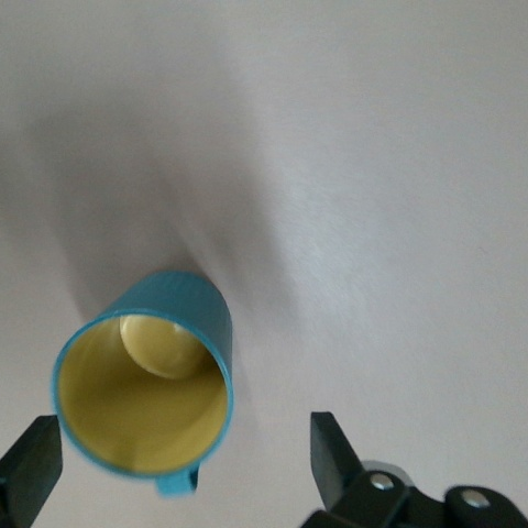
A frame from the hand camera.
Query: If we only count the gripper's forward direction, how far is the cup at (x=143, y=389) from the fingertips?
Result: That'd be 8.4 centimetres.
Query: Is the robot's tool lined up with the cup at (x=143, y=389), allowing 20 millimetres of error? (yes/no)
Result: No
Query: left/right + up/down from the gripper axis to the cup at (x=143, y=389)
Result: Move 3.0 centimetres to the left and 2.3 centimetres down.
